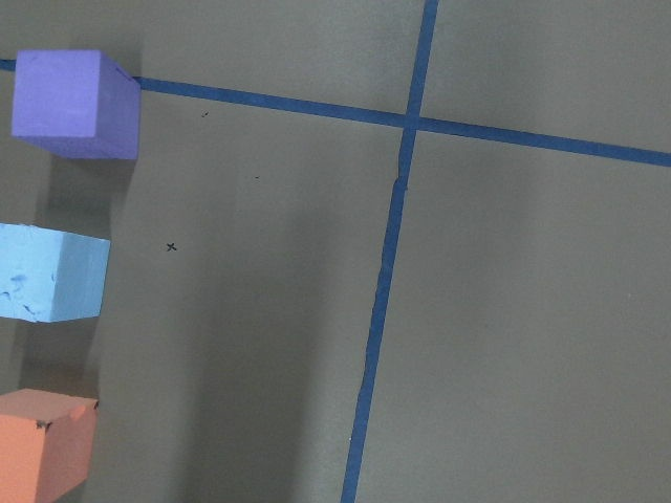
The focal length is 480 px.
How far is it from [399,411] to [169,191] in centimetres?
24.3

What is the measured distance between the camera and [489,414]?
0.355 m

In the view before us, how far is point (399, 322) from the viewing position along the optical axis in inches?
14.27

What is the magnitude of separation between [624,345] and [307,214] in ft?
0.827

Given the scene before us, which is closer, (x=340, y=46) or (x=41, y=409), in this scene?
(x=41, y=409)

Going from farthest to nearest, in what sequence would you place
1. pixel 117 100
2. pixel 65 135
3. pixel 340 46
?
1. pixel 340 46
2. pixel 117 100
3. pixel 65 135

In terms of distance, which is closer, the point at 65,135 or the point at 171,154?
the point at 65,135

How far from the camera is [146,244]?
376 millimetres

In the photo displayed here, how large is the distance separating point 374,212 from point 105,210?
0.691 ft

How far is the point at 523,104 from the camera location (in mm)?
367

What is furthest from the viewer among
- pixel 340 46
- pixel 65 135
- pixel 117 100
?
pixel 340 46

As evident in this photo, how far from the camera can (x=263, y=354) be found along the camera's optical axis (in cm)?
36.6

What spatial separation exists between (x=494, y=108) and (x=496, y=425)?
237 millimetres

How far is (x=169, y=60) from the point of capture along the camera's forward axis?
38.4cm

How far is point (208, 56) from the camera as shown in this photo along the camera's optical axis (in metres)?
0.382

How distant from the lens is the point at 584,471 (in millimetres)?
349

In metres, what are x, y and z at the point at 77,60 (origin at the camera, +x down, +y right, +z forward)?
(-0.128, -0.175, 0.326)

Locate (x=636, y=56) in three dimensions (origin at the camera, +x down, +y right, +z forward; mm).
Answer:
(-147, 227, 365)

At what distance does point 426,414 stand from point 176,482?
19.4 centimetres

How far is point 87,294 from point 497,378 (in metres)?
0.308

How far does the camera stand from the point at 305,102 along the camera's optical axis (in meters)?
0.376

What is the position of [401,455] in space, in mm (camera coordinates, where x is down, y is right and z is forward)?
(151, 47, 357)

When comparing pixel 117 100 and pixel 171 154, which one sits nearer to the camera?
pixel 117 100
